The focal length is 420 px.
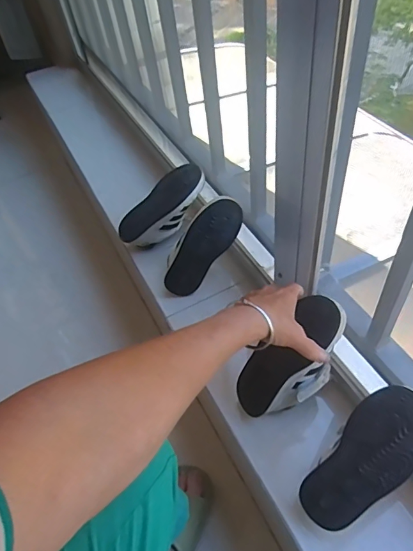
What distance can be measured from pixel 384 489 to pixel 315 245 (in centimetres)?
26.8

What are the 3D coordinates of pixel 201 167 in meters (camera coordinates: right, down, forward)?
(-0.009, -0.199, 0.776)

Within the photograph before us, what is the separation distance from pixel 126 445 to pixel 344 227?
4.324ft

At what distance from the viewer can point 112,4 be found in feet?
2.876

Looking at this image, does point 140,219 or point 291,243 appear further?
point 140,219

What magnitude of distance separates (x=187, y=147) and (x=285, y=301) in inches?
18.12

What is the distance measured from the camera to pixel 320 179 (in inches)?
16.49

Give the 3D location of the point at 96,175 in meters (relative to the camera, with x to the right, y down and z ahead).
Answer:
(-0.289, -0.263, 1.115)

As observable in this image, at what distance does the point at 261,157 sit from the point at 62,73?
3.482 ft

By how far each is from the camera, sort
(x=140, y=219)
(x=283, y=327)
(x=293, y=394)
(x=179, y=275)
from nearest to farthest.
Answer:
(x=283, y=327) < (x=293, y=394) < (x=179, y=275) < (x=140, y=219)

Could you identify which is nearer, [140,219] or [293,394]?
[293,394]

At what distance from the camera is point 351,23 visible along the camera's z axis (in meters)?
0.305

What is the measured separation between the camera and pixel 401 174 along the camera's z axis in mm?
1722

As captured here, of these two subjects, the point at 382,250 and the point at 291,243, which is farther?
the point at 382,250

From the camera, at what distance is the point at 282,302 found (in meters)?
0.459

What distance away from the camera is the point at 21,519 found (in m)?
0.212

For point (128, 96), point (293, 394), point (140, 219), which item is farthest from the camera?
point (128, 96)

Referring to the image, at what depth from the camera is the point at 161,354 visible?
318 mm

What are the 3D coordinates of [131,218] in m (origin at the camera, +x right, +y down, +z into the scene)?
(-0.141, -0.106, 0.793)

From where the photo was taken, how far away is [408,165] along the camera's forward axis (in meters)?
1.790

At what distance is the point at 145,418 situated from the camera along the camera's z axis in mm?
286

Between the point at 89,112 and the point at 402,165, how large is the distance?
1.267 meters

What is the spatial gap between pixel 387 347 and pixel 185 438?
0.546m
